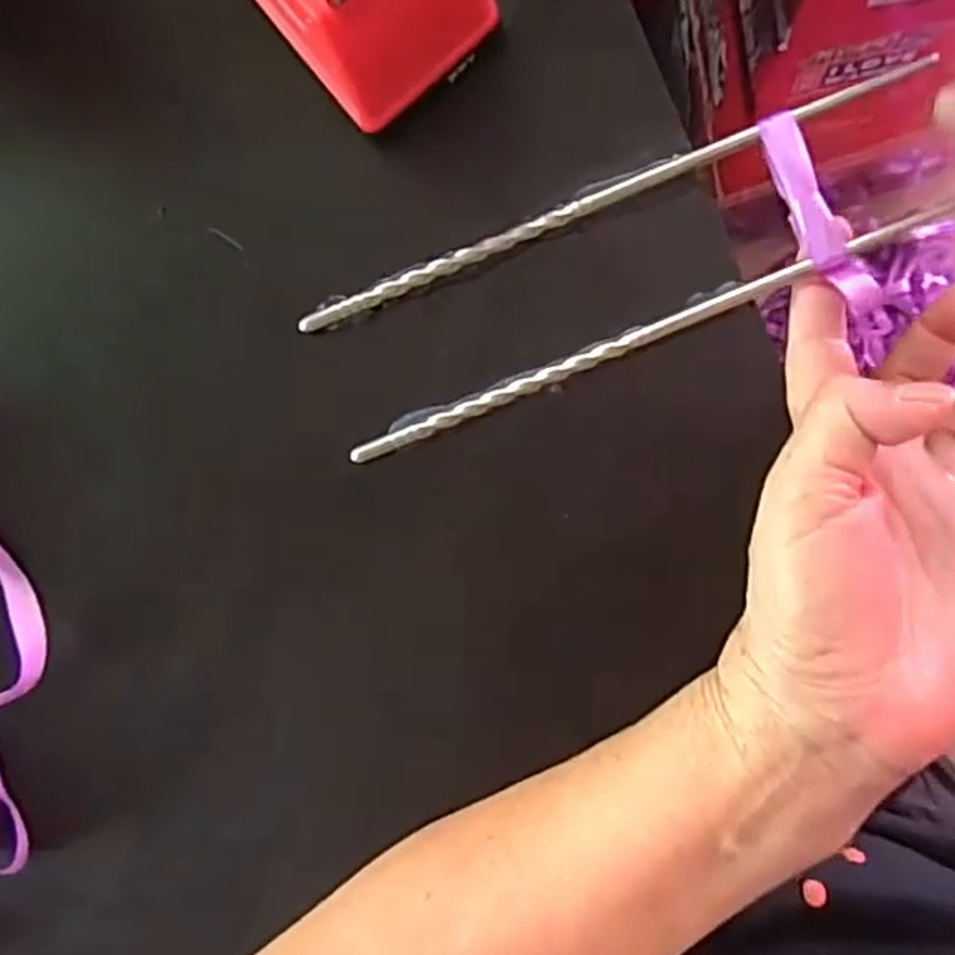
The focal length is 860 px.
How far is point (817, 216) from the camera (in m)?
0.27
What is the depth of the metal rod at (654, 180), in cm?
28.4
